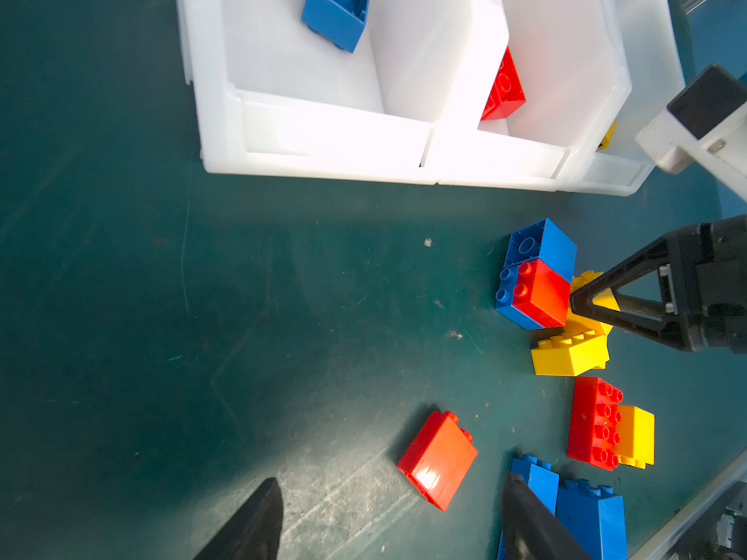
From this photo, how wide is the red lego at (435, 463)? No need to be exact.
4 cm.
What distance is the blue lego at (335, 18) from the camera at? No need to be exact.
18 cm.
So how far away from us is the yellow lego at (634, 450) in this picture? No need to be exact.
25 cm.
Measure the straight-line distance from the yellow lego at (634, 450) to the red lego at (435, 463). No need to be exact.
18 cm.
